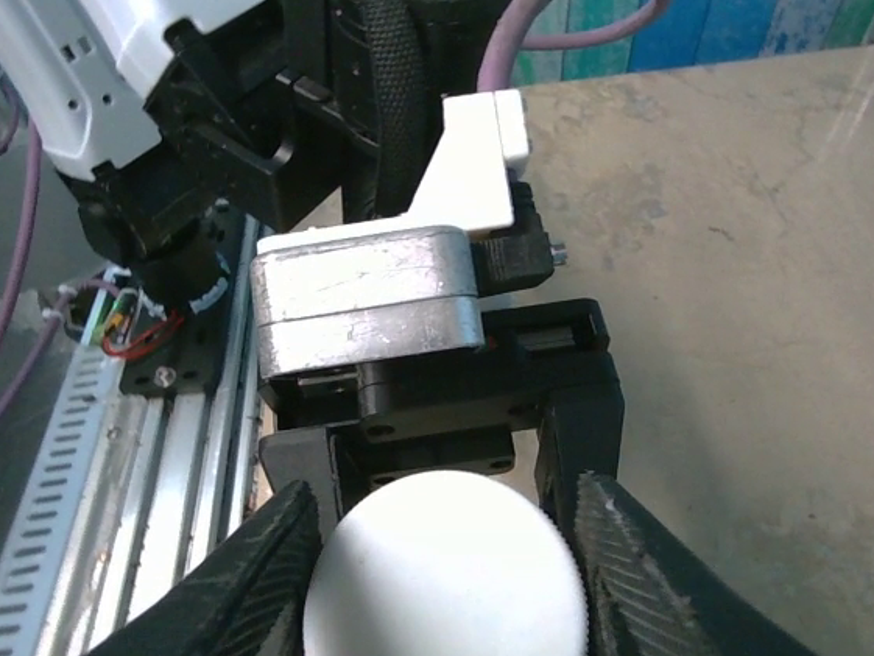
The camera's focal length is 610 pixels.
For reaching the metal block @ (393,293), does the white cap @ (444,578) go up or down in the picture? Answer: up
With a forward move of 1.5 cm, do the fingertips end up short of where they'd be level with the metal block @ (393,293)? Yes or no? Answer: yes
